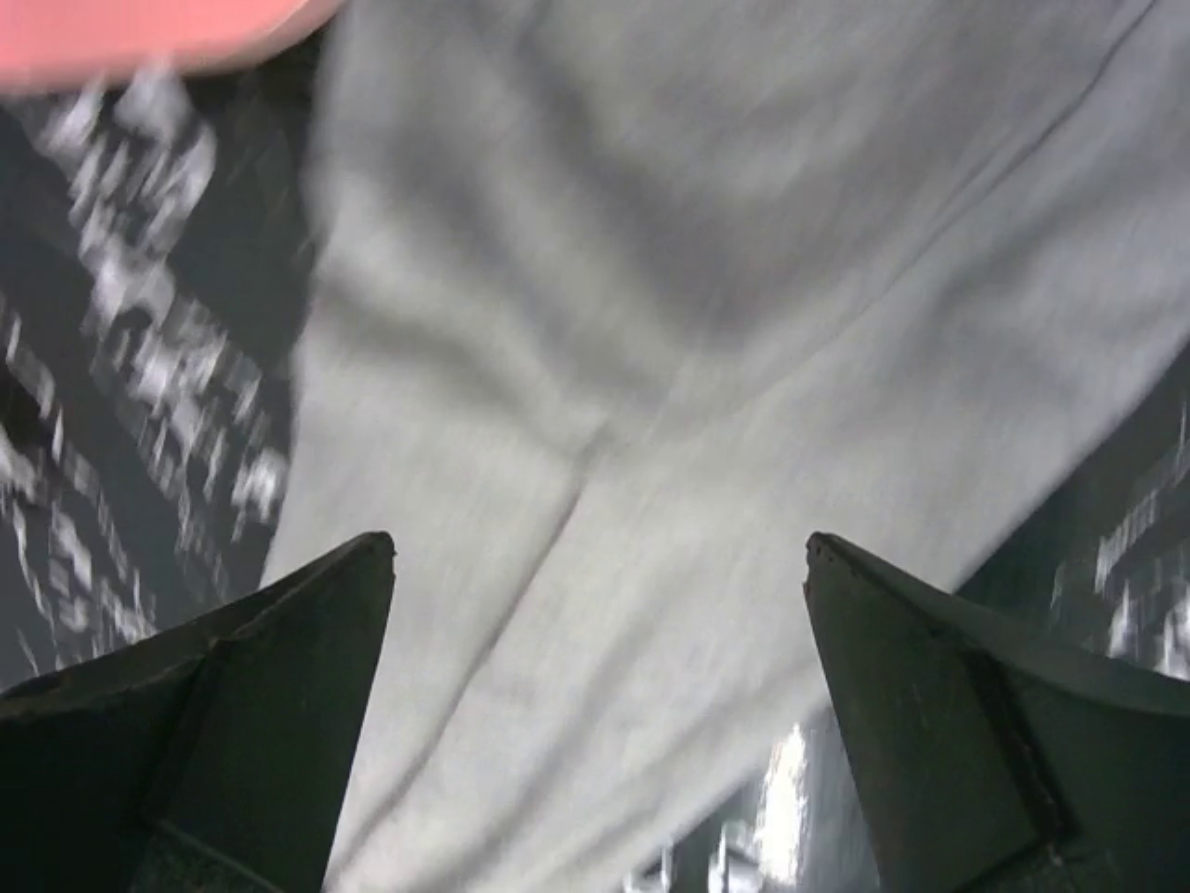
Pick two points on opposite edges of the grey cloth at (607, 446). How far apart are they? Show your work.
True size ~ 25.2 cm
Edges: (296, 446), (1090, 446)
Size in the image = 1090 - 296 = 794 px
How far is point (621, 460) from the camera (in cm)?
23.3
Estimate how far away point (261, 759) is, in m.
0.094
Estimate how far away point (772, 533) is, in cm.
23.2
